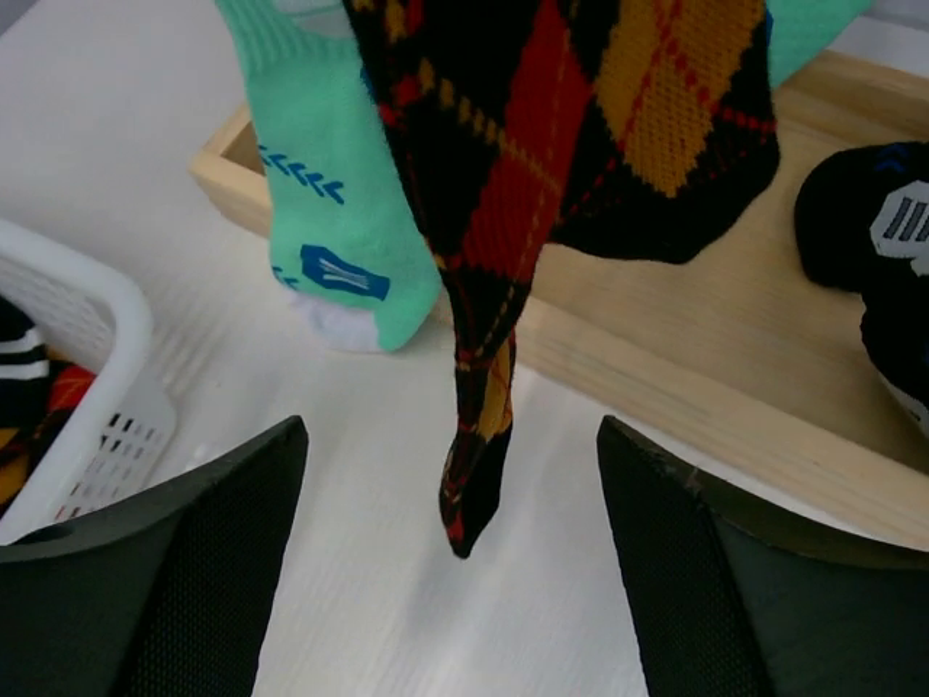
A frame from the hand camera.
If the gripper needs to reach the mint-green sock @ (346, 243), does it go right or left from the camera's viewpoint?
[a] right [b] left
[b] left
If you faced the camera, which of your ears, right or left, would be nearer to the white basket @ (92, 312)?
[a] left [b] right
[b] right
